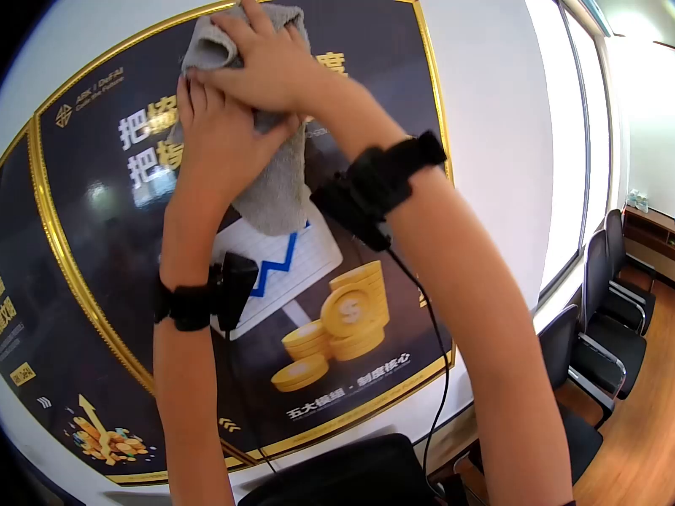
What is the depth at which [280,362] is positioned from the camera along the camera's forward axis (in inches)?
12.61

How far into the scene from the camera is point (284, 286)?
28.8 centimetres

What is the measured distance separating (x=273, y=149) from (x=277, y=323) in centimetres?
20.0

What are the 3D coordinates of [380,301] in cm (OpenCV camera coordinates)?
(5.8, 6.6, 34.8)

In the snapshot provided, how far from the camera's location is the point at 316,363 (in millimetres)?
342

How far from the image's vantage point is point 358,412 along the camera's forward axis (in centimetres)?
44.0

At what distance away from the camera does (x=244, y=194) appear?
22.1cm

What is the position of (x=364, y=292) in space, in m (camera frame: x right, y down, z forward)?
(0.035, 0.052, 0.335)

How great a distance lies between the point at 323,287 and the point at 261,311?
0.08 meters

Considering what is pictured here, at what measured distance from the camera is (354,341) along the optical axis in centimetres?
35.6

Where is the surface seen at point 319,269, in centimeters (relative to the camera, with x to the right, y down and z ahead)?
(-2.0, 1.9, 29.8)

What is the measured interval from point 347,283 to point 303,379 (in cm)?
15.8

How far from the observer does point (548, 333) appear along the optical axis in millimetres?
524

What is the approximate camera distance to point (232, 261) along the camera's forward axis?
8.74 inches

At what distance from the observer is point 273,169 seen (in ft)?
0.72

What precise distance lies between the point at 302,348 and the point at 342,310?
0.240 feet

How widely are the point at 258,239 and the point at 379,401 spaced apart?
1.287 ft
